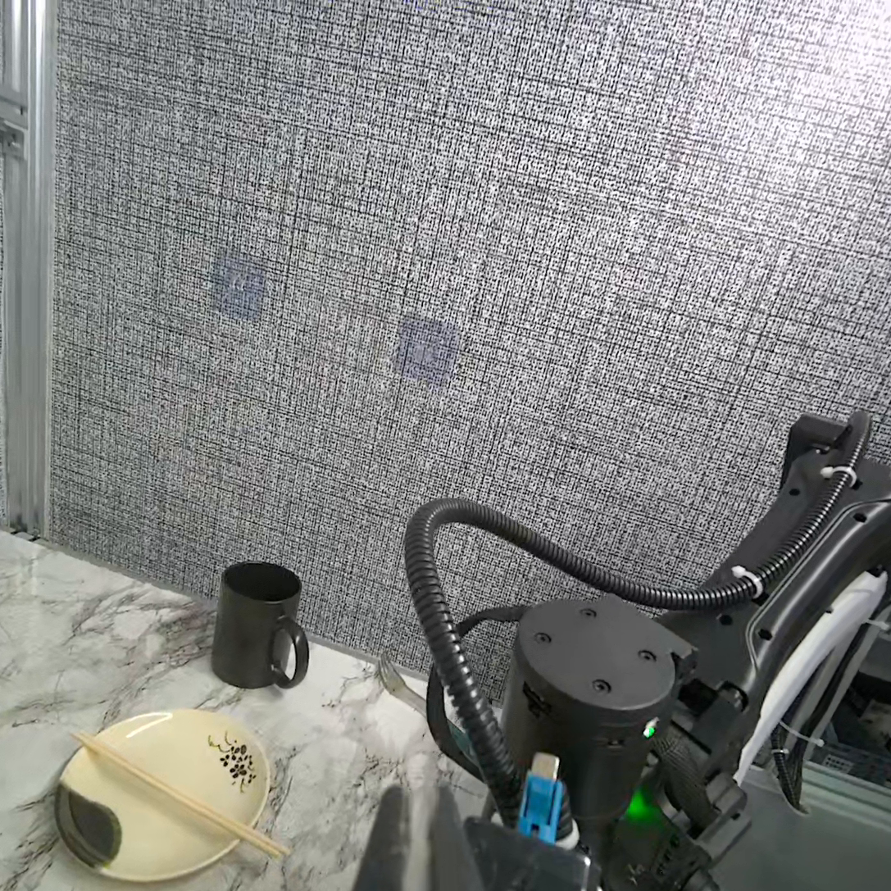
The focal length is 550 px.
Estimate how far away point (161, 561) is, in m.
0.753
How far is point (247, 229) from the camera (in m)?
0.621
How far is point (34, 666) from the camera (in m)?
0.504
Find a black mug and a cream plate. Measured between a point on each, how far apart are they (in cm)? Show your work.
Black mug: at (258, 626), depth: about 53.0 cm
Cream plate: at (127, 828), depth: about 38.7 cm
Difference in the image plane: about 11.7 cm
Depth difference = 53.0 - 38.7 = 14.3 cm
Straight-line distance = sqrt(difference in the image plane^2 + depth difference^2) = sqrt(11.7^2 + 14.3^2) = 18.5 cm
